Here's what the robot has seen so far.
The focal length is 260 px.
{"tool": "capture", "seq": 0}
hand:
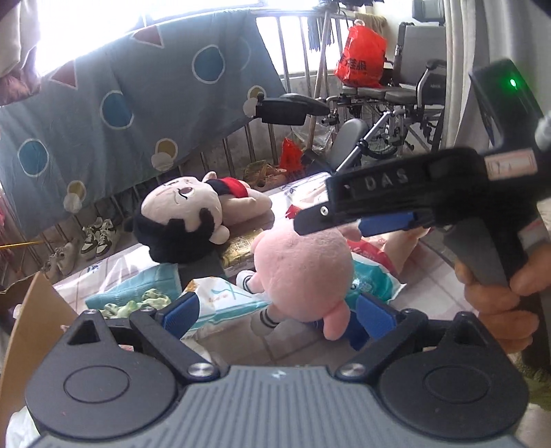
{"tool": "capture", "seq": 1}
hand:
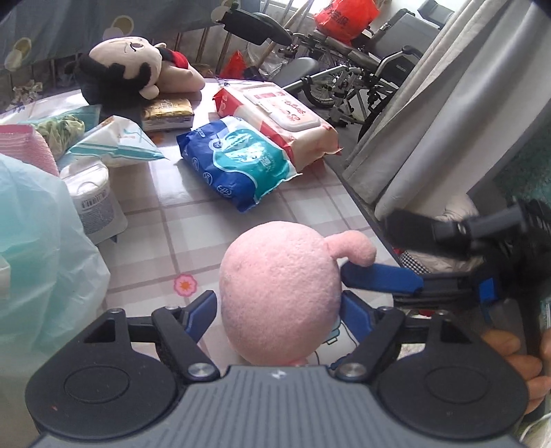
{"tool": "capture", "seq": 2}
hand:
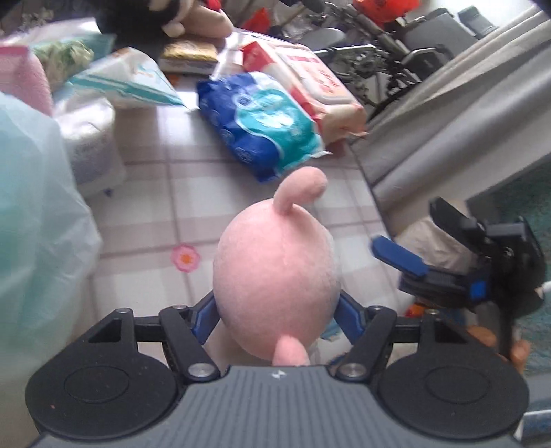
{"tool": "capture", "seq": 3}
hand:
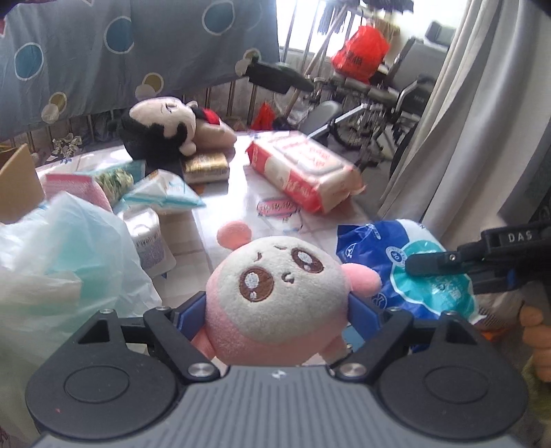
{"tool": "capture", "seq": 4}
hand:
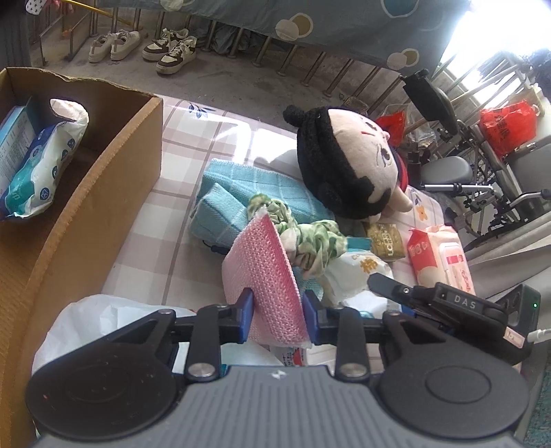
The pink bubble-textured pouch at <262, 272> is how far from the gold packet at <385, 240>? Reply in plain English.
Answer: A string stretched from the gold packet at <385, 240> to the pink bubble-textured pouch at <262, 272> would measure 25.5 centimeters.
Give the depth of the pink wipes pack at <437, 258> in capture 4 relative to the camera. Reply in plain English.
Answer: The pink wipes pack at <437, 258> in capture 4 sits 34.2 centimeters from the camera.
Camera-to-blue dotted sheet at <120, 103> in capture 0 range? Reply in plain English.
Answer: The distance between the lens and the blue dotted sheet at <120, 103> in capture 0 is 99.8 centimeters.
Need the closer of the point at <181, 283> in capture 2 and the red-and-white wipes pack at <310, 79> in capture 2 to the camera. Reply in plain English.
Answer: Of the point at <181, 283> in capture 2 and the red-and-white wipes pack at <310, 79> in capture 2, the camera is closer to the point at <181, 283> in capture 2.
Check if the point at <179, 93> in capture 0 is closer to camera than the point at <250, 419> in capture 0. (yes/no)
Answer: No.
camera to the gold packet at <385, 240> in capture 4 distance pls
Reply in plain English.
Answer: Measured from the camera, the gold packet at <385, 240> in capture 4 is 33.4 centimeters away.
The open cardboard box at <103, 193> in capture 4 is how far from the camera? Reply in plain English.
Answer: In camera coordinates, the open cardboard box at <103, 193> in capture 4 has a depth of 15.1 centimeters.
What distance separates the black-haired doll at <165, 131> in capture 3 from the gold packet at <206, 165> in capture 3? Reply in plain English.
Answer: Measured point to point, the black-haired doll at <165, 131> in capture 3 and the gold packet at <206, 165> in capture 3 are 8.9 centimeters apart.
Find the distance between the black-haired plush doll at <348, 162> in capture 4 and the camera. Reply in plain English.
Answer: The black-haired plush doll at <348, 162> in capture 4 appears at a camera distance of 26.6 centimeters.
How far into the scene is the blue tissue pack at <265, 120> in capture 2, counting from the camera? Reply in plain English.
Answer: The blue tissue pack at <265, 120> in capture 2 is at a depth of 22.3 centimeters.
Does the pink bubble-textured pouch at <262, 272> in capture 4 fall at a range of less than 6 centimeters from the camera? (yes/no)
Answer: No.
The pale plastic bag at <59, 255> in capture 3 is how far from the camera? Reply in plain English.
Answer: The pale plastic bag at <59, 255> in capture 3 appears at a camera distance of 11.4 centimeters.
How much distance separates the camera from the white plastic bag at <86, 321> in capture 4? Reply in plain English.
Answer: The camera is separated from the white plastic bag at <86, 321> in capture 4 by 11.9 centimeters.
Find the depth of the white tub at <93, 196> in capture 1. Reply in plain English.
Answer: As far as I can tell, the white tub at <93, 196> in capture 1 is 16.7 centimeters from the camera.
